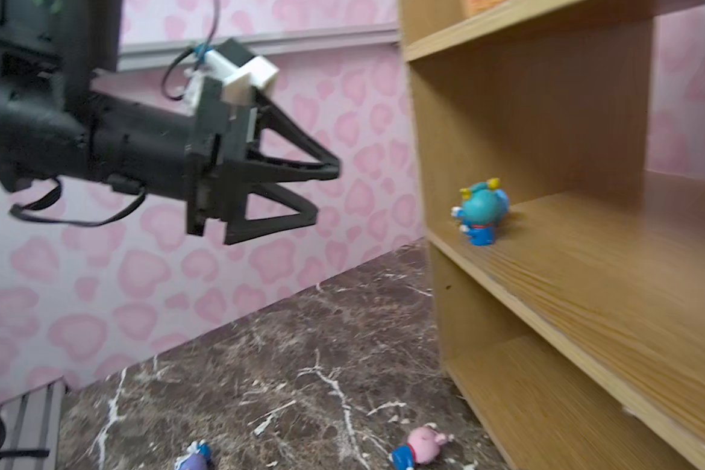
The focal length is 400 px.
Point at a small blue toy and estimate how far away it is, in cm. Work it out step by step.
Location: (482, 209)
Opposite edges: (467, 236), (495, 177)
Apparent span = √((495 - 467)² + (236 - 177)²) = 65 px
Physical span ≈ 5.6 cm
Distance = focal length × physical span / apparent span = 400 × 5.6 / 65 = 34.5 cm
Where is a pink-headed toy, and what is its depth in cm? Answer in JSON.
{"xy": [425, 440], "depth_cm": 35.9}
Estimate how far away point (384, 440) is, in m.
0.399
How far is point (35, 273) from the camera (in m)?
0.566
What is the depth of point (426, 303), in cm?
63.1
